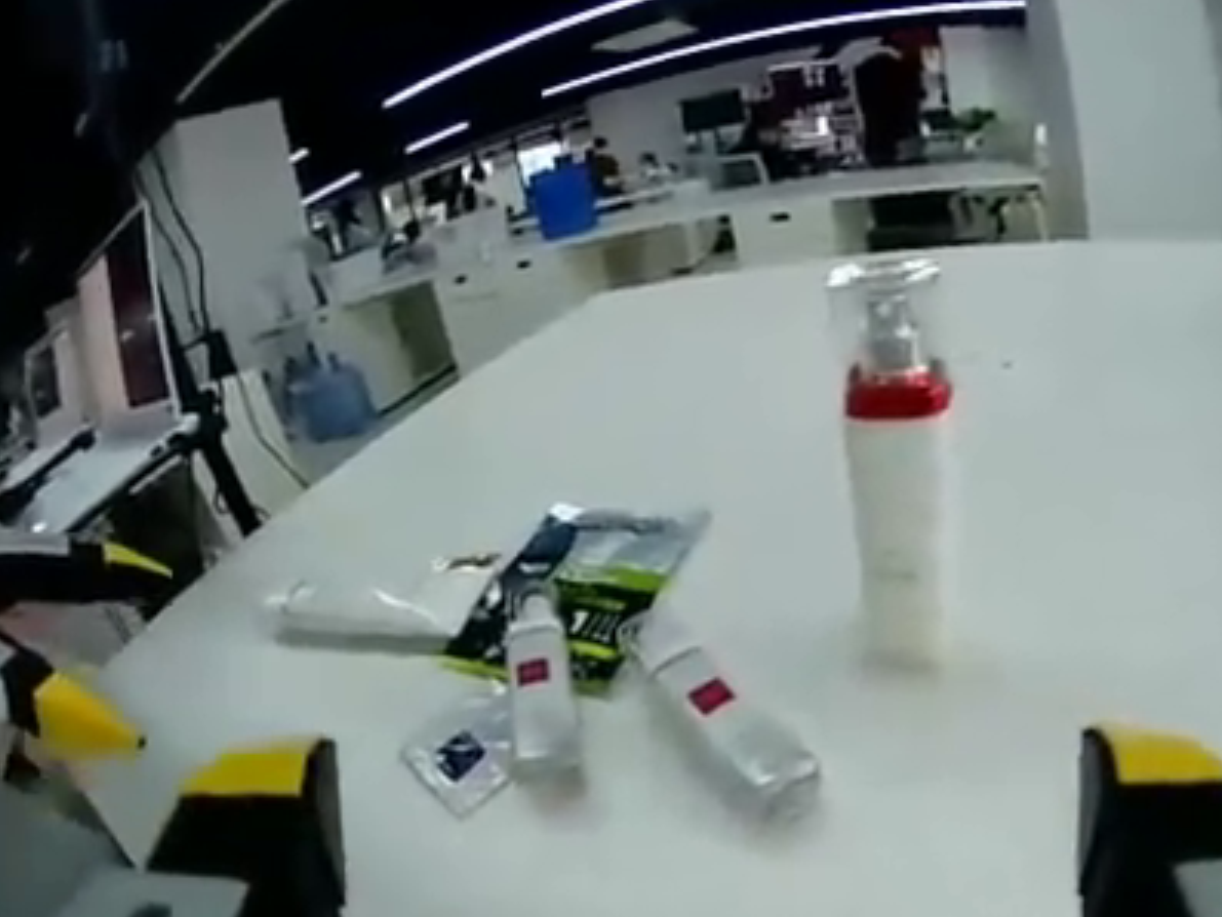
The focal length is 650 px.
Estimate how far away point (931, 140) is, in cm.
332.5
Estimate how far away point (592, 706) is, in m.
0.279
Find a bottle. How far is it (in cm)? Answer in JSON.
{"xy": [888, 296], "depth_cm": 20.5}
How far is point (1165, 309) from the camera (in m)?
0.563
